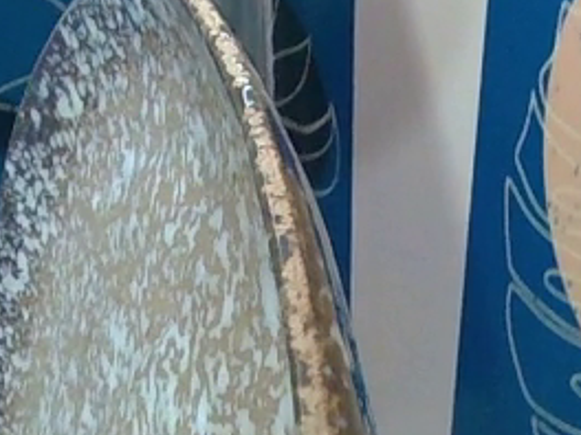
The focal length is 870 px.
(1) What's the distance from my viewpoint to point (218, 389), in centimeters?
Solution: around 14.5 centimeters
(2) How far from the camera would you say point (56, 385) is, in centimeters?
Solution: around 24.0 centimeters
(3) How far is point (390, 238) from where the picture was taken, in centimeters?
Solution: around 50.1 centimeters
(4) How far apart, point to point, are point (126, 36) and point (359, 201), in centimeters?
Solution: around 34.6 centimeters
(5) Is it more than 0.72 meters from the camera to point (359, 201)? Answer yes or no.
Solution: no
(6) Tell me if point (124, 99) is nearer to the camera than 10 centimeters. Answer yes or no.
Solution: no
